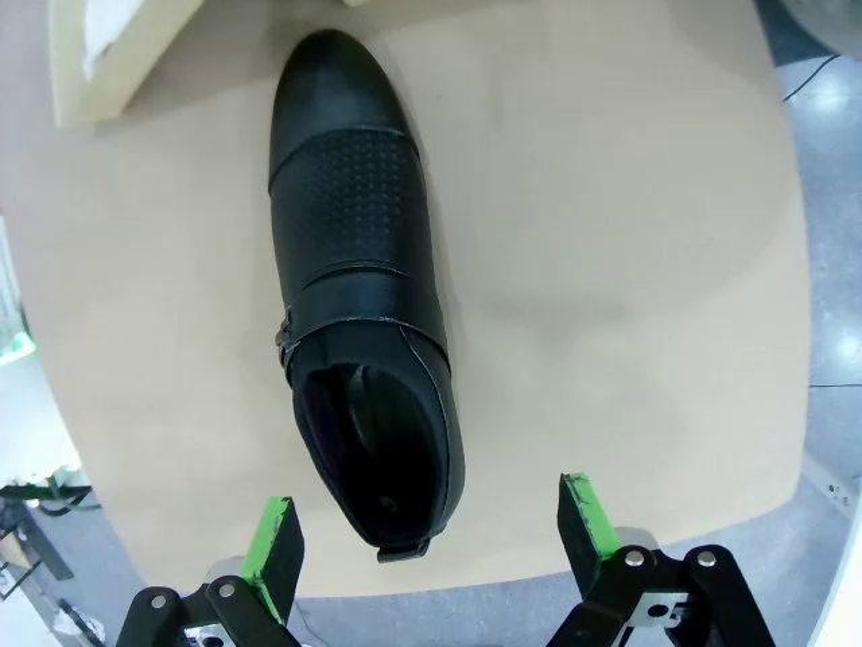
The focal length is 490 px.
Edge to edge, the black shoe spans 7 cm.
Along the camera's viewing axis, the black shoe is 19 cm out.
